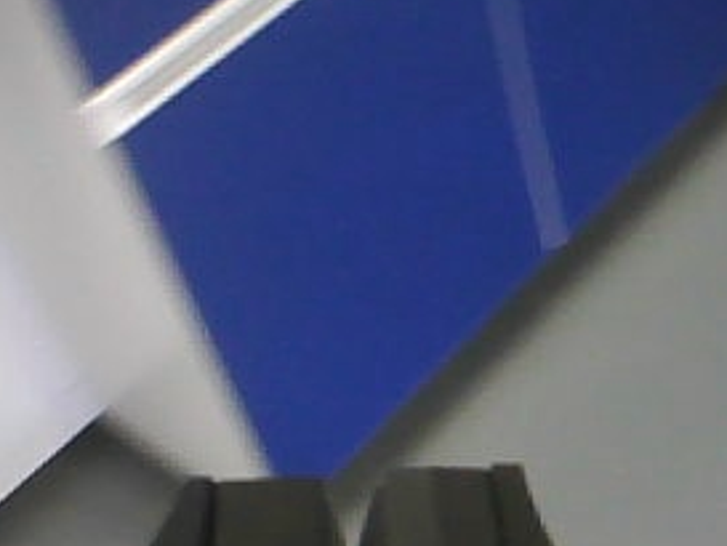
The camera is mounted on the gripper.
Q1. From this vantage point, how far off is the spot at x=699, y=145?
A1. Close to 1438 millimeters.

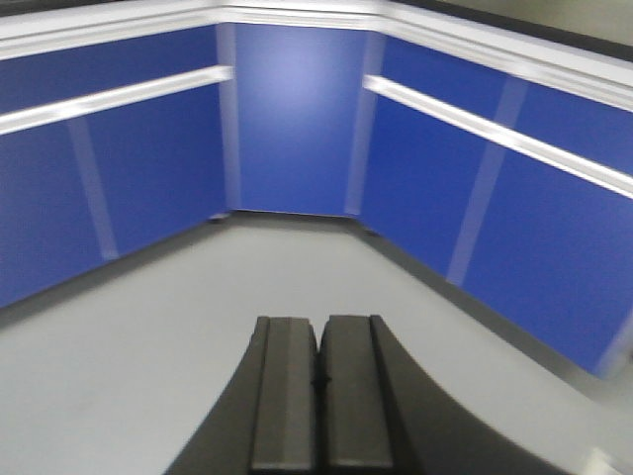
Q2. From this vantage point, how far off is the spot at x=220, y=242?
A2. Close to 1449 millimeters.

